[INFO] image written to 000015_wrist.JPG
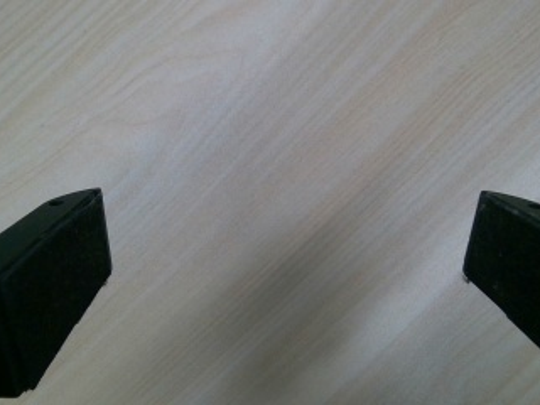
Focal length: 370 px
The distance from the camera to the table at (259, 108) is 6 inches.
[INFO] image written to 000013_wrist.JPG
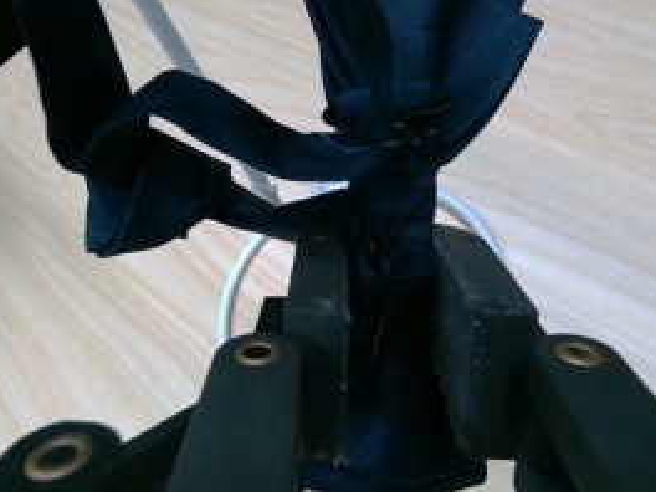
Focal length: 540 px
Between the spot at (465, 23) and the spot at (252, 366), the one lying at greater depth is the spot at (465, 23).
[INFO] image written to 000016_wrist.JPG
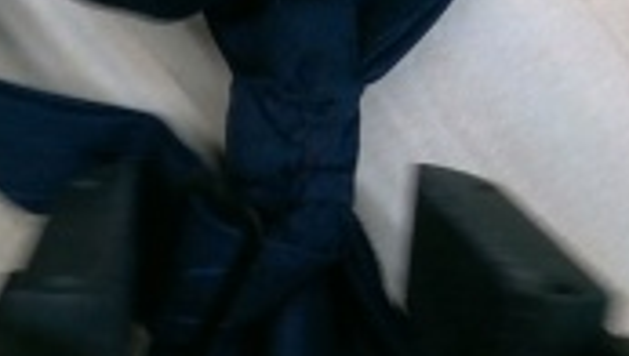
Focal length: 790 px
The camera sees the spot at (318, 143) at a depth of 4 inches.
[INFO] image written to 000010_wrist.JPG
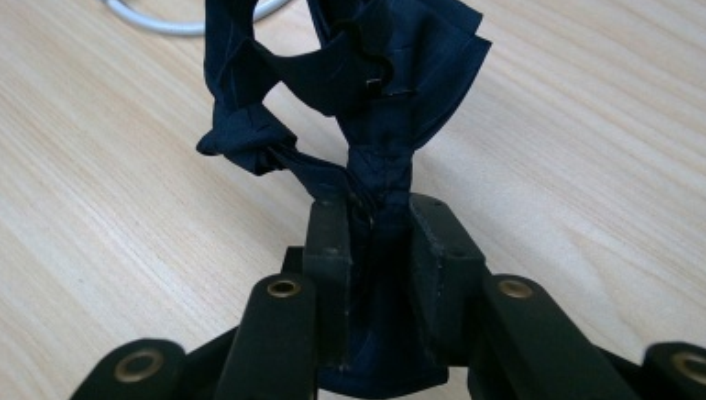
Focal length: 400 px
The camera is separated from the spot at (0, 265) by 7 inches.
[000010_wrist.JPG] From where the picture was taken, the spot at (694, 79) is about 7 inches away.
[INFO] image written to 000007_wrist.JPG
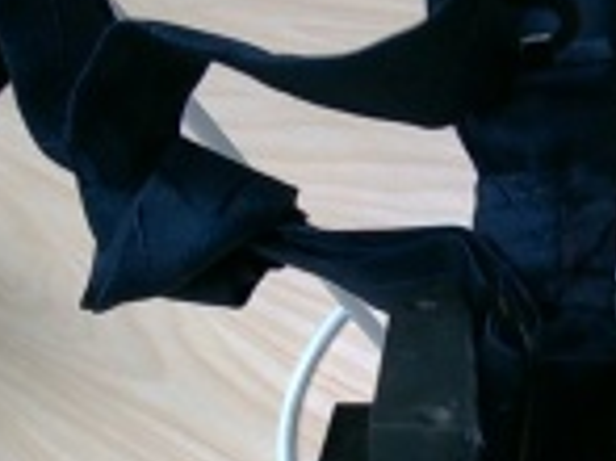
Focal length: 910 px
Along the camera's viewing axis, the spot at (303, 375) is 13 inches out.
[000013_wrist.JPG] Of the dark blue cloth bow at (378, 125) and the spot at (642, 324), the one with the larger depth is the spot at (642, 324).
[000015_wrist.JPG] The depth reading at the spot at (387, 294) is 6 inches.
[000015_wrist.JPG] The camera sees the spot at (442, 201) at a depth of 6 inches.
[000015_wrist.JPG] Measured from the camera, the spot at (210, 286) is 6 inches away.
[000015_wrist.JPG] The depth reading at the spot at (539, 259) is 3 inches.
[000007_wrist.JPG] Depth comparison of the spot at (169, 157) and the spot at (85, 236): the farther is the spot at (85, 236).
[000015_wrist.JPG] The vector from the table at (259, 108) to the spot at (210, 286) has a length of 3 inches.
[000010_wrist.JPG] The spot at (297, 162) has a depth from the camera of 4 inches.
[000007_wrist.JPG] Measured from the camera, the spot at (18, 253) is 19 inches away.
